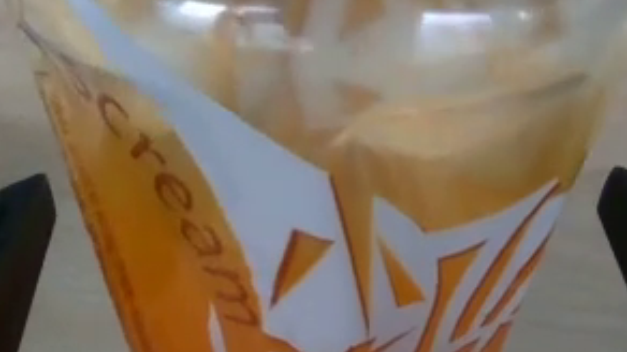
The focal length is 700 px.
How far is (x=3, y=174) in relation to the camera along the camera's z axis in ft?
0.907

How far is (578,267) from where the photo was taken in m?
0.241

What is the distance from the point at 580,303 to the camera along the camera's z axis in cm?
22.9

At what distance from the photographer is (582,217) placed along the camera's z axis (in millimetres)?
259
